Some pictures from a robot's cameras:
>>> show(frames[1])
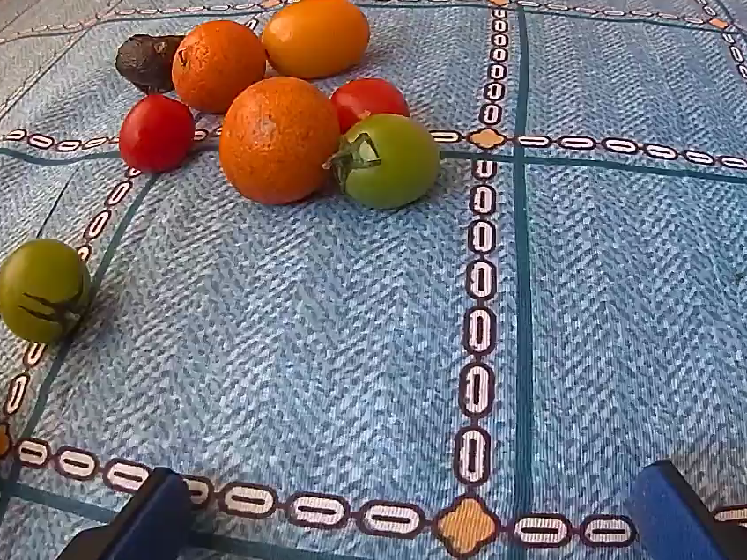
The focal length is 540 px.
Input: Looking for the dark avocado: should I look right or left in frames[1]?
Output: Left
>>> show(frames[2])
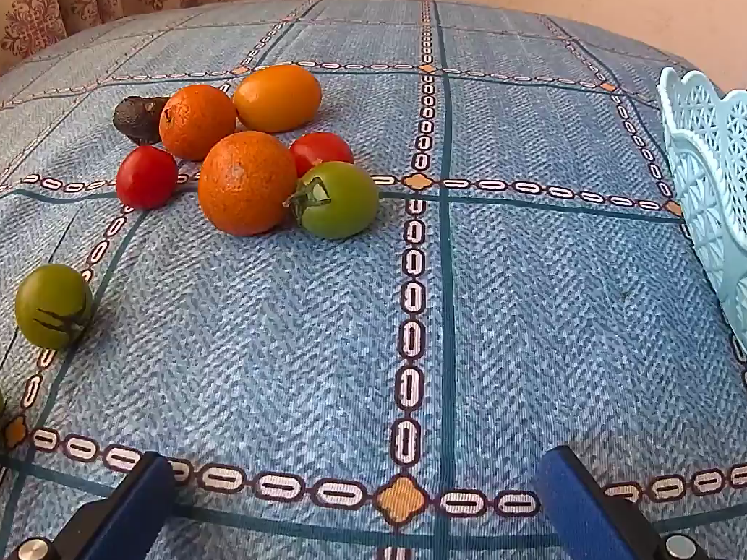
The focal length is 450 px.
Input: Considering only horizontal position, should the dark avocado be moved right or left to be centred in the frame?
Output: Right
